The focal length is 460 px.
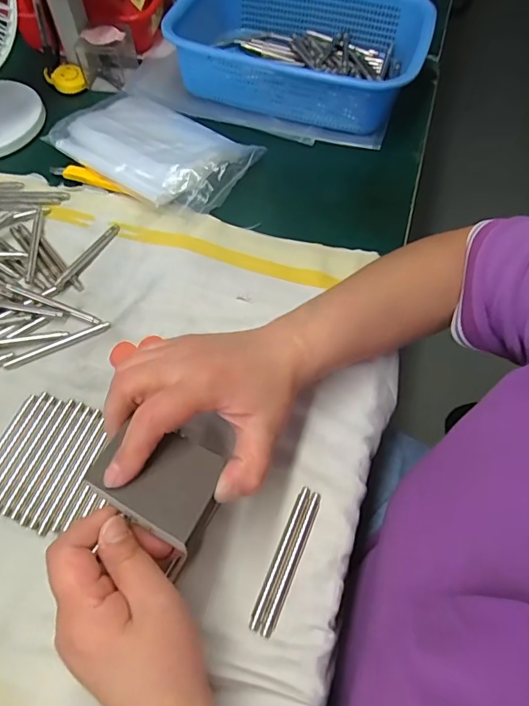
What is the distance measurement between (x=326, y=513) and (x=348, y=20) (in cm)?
58.8

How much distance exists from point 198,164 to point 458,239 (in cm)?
25.3

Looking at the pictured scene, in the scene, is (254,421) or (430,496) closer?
(254,421)

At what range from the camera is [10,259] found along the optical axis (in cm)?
43.3

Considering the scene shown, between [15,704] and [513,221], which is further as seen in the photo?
[513,221]

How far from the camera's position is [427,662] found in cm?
24.3

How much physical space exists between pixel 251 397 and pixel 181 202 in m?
0.263

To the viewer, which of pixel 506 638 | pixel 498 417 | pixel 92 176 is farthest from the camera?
pixel 92 176

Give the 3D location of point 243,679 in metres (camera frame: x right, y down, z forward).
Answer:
(-0.014, 0.192, 0.283)

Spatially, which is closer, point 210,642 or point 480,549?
point 480,549

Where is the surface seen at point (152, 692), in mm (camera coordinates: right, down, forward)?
(-55, 163, 228)

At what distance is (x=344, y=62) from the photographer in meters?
0.562

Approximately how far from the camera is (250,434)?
269mm

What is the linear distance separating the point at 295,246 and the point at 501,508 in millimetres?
281

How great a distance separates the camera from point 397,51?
0.565m

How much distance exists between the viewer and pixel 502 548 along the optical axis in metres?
0.253

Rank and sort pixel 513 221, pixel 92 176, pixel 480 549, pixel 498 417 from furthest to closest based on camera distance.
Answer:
pixel 92 176
pixel 513 221
pixel 498 417
pixel 480 549

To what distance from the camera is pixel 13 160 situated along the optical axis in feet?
1.661

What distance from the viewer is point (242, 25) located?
604 millimetres

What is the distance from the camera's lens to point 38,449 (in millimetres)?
350

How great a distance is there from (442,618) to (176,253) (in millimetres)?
348

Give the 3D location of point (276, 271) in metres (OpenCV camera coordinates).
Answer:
(0.010, -0.079, 0.438)

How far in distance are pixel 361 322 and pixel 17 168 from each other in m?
0.437
